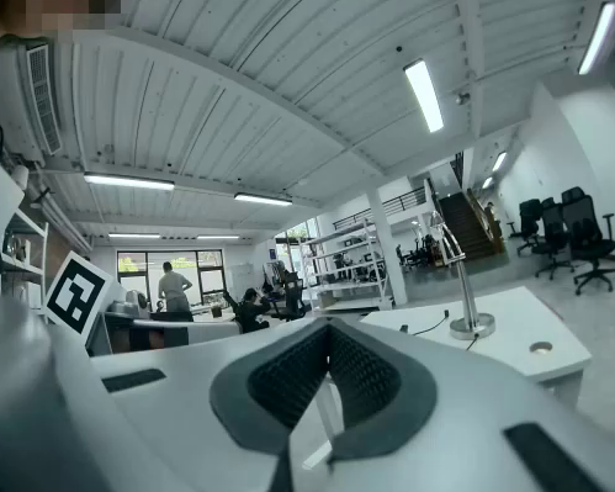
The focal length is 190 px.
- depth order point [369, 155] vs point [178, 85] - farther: point [369, 155]
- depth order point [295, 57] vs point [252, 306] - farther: point [252, 306]
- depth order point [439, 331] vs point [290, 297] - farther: point [290, 297]
